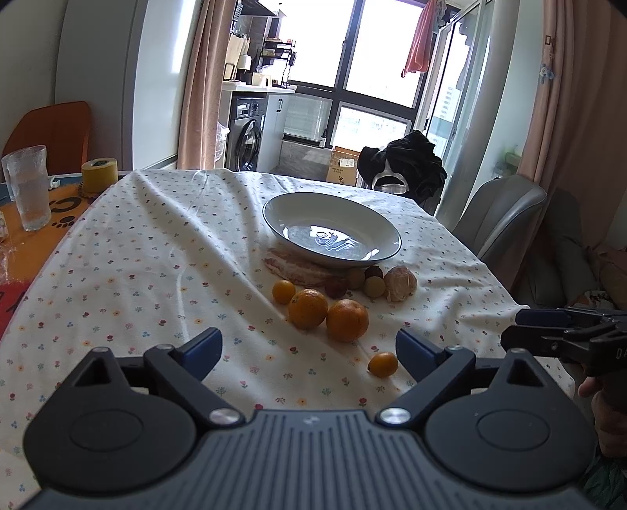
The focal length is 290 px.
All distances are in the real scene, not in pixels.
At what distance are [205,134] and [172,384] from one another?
4.726 ft

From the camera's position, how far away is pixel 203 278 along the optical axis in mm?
318

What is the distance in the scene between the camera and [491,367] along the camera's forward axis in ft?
0.258

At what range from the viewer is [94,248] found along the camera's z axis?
309 mm

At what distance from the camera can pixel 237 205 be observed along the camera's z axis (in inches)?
19.29

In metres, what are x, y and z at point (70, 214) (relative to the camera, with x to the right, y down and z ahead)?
(-0.411, -0.081, 0.370)

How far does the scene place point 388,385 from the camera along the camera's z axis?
241mm

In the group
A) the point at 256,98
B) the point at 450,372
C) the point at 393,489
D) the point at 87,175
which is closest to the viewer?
the point at 393,489

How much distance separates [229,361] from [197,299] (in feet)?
0.284

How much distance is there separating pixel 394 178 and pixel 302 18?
2322mm

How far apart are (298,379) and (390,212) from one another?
45.8cm

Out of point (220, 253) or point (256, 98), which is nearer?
point (220, 253)

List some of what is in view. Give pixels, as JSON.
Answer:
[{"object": "window", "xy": [353, 51]}]

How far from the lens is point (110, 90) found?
0.737 meters

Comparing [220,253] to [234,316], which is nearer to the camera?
[234,316]

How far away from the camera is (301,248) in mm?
344

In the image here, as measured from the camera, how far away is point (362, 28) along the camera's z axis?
2149 millimetres

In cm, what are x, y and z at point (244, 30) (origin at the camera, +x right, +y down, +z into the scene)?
(-65.5, -230.7, 218.6)
